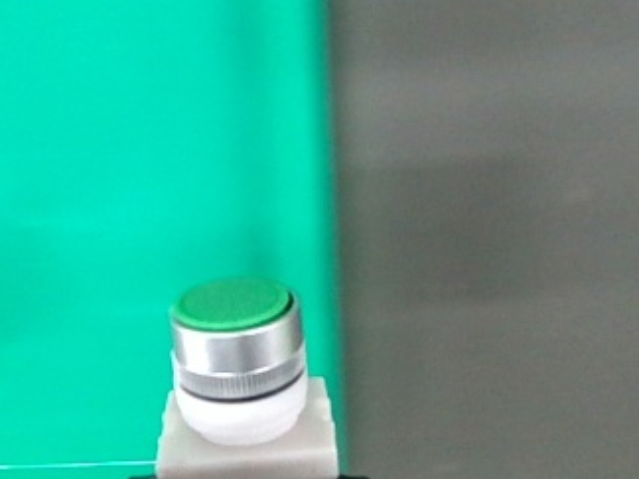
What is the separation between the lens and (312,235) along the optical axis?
0.309m

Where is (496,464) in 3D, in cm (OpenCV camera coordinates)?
(9.2, 11.8, 39.8)

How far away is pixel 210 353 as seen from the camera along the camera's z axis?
147 mm

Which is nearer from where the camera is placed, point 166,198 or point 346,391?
point 166,198

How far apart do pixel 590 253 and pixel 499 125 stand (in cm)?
7.6

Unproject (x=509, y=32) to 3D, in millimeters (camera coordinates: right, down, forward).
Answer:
(74, -81, 303)

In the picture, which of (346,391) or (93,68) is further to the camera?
(346,391)

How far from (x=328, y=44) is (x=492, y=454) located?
226mm

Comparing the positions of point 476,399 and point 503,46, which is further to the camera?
point 476,399

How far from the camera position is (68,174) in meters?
0.327

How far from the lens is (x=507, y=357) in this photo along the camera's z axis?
36.9 cm

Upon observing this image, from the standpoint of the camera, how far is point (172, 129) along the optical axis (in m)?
0.319

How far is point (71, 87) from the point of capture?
31.1 centimetres

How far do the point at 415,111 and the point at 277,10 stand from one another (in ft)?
0.243

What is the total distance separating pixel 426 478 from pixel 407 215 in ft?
0.502

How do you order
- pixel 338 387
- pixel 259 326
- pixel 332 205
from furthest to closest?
pixel 338 387 → pixel 332 205 → pixel 259 326

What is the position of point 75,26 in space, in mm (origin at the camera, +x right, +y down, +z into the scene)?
(-96, -84, 301)

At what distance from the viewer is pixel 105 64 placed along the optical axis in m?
0.307

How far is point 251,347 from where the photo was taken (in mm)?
147

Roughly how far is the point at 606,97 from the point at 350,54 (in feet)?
0.347

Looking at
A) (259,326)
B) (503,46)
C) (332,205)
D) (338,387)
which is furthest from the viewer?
(338,387)

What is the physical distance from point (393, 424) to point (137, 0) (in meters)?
0.233

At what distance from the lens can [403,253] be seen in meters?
0.344
